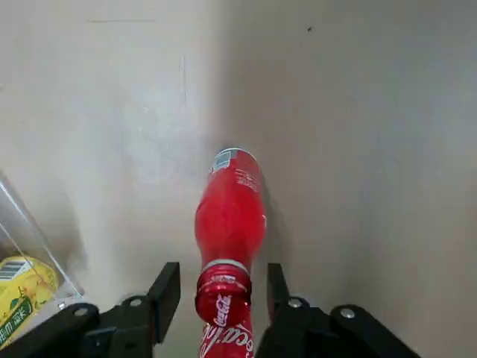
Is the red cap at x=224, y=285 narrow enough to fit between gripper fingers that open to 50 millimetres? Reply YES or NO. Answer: YES.
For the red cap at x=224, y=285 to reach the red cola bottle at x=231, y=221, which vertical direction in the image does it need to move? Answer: Up.
